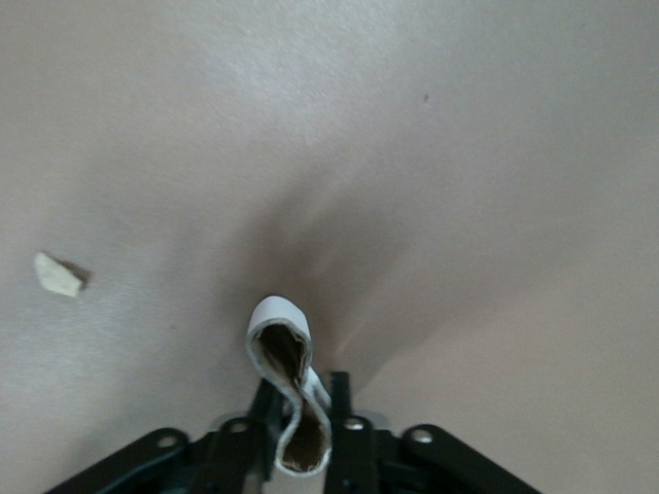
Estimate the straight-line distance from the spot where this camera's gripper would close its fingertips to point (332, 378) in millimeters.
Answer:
18

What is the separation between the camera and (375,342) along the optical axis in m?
0.16

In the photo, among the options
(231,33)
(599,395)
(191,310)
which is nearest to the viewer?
(231,33)

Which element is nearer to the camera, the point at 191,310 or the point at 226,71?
the point at 226,71

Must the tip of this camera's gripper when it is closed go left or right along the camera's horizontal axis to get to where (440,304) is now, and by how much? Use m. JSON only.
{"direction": "right", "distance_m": 0.054}

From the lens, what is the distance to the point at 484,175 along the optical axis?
146 mm

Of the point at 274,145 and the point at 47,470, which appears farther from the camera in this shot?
the point at 47,470

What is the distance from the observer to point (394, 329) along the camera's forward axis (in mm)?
159

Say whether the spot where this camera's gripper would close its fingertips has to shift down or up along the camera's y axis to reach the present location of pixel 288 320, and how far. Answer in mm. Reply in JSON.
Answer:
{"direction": "up", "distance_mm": 36}

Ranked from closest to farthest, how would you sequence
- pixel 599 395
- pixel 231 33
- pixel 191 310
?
pixel 231 33 < pixel 191 310 < pixel 599 395

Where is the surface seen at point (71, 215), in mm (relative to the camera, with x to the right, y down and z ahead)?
(-89, -11, 134)

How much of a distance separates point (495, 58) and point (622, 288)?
0.359ft

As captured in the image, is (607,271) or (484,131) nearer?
(484,131)

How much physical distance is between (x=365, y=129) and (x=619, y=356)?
151mm

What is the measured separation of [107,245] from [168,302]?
2.9cm

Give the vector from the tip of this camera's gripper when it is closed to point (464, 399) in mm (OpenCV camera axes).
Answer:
(68, 6, 8)

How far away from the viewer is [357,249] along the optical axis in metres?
0.15

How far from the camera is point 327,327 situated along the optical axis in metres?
0.16

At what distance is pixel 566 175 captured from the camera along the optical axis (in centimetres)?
14.9

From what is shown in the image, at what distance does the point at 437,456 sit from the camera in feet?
0.33

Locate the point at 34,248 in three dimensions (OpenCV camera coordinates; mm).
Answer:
(-102, 0, 136)

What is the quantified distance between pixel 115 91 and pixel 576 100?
15.8cm

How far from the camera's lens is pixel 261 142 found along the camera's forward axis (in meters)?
0.14

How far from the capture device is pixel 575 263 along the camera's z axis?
0.525ft

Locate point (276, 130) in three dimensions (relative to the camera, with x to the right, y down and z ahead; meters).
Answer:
(-0.019, -0.040, 0.134)

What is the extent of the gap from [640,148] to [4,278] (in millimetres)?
237

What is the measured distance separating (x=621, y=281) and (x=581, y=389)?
5.2 cm
